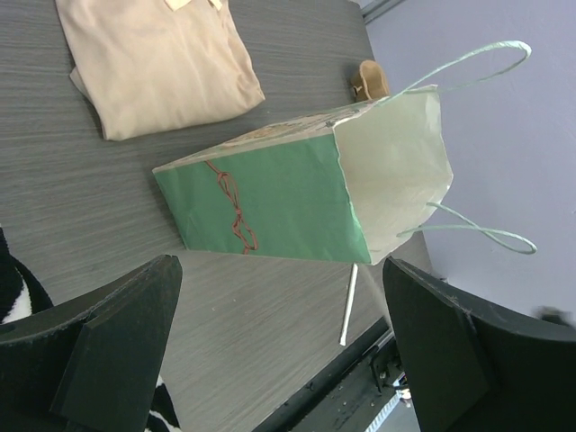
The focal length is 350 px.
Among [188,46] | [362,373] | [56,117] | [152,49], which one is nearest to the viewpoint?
[56,117]

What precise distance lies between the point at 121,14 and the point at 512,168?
31.30 inches

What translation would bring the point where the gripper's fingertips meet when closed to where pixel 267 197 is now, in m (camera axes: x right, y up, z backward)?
(-0.015, 0.036, -0.163)

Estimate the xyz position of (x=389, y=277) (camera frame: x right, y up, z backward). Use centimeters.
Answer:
(4.0, -2.4, -14.1)

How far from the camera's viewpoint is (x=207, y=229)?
0.40 metres

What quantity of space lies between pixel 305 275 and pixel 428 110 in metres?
0.33

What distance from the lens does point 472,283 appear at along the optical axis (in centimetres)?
90.0

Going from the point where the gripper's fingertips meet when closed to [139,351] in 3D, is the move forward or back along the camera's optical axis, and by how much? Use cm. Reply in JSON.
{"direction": "back", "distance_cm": 4.3}

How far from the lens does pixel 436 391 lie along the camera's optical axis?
0.10 meters

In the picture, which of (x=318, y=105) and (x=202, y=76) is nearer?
(x=202, y=76)

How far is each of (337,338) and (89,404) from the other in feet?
1.91

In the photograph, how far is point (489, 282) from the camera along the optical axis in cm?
87.1

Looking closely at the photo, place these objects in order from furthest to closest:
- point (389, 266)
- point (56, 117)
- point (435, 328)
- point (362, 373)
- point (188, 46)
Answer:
point (362, 373), point (188, 46), point (56, 117), point (389, 266), point (435, 328)

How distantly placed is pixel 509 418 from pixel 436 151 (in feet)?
1.21

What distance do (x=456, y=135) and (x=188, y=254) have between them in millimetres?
700

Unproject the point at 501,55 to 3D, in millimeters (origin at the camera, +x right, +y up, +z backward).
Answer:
(453, 346, -744)

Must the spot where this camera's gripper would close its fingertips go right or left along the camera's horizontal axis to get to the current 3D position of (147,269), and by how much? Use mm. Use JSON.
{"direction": "left", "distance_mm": 45}

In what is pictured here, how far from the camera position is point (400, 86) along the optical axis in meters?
0.91

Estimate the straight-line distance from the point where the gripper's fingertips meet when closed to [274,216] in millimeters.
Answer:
169

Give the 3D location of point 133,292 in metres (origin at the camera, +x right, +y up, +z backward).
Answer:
(-0.045, -0.022, -0.103)

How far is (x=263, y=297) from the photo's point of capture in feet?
1.72

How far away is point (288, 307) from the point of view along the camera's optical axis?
0.55 m

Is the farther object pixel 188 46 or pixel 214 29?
pixel 214 29

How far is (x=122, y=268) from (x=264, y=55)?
0.42 m

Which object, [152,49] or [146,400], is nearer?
[146,400]

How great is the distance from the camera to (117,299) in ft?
0.31

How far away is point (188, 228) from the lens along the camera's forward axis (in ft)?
1.37
